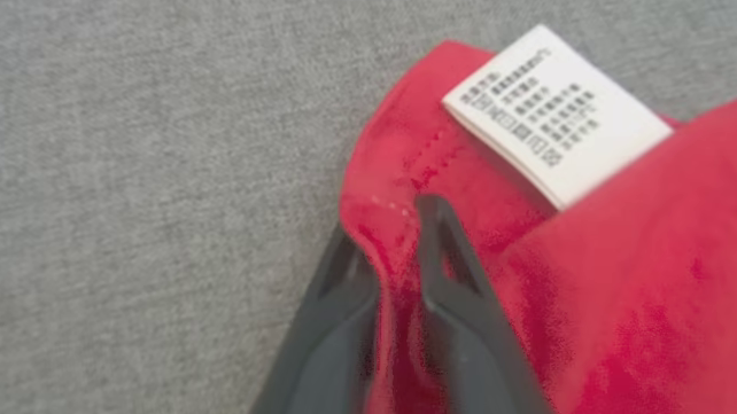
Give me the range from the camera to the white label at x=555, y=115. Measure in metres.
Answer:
Roughly 0.104m.
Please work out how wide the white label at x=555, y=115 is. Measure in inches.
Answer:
Close to 1.2in.
